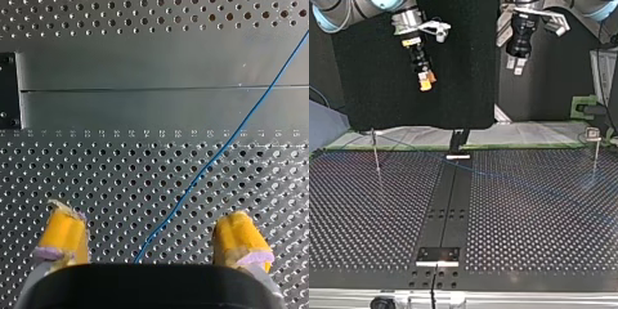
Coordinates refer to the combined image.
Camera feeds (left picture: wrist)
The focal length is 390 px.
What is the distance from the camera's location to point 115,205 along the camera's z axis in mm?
517

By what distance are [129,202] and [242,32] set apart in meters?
0.252

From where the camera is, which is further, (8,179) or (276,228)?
(8,179)

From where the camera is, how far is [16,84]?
1.659ft

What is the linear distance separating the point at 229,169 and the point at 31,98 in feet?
0.897

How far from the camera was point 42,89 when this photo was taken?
506 millimetres

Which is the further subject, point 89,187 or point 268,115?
point 89,187

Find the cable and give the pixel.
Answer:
(232,138)

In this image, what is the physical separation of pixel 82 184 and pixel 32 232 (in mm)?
106

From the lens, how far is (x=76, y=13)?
0.482 meters

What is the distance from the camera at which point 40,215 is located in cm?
53.7

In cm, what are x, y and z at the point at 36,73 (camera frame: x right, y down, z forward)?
(-15.3, -10.4, 50.4)

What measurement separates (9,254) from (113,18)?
358 millimetres

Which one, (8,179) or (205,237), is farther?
(8,179)

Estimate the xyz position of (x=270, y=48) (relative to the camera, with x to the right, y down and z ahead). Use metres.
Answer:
(0.134, -0.122, 0.453)

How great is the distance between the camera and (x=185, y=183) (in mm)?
497

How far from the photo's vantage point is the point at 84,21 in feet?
1.581

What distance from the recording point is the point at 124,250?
20.74 inches
